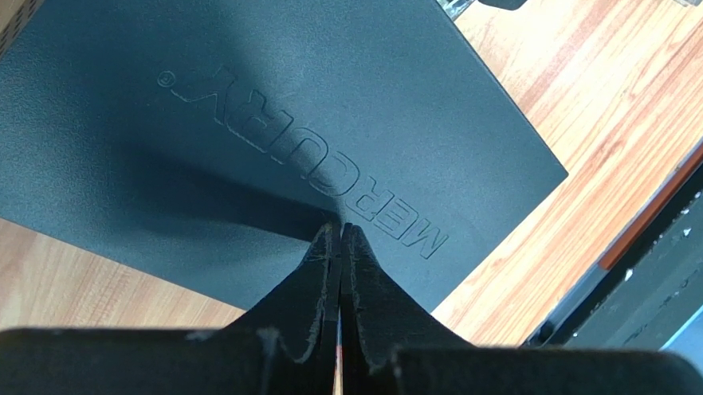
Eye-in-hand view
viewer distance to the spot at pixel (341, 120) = 13.2 cm
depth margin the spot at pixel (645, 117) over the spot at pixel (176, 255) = 9.7 cm
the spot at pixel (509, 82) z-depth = 18.3 cm
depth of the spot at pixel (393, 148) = 14.5 cm
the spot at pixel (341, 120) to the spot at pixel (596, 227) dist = 18.8 cm
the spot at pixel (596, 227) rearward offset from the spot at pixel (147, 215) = 14.3 cm
